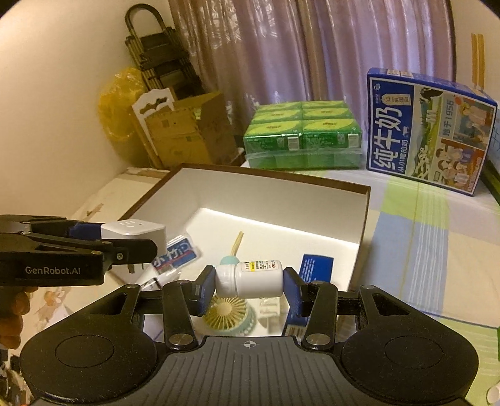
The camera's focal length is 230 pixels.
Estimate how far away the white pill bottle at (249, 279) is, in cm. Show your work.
Actual span ~ 2.3 cm
Edges: (248, 261), (250, 298)
Span in pixels = sqrt((250 - 248)**2 + (298 - 261)**2) = 37 px
Distance from the camera = focal length * actual span / span in pixels = 230 * 2.3 / 37 = 14.3 cm
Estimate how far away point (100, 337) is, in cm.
4.9
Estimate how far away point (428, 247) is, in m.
0.31
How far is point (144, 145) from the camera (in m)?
1.26
